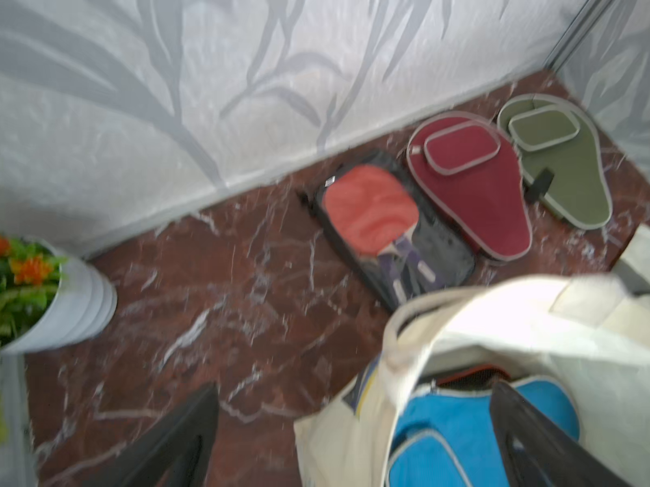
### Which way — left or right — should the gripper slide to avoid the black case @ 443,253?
left

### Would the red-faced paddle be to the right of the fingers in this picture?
yes

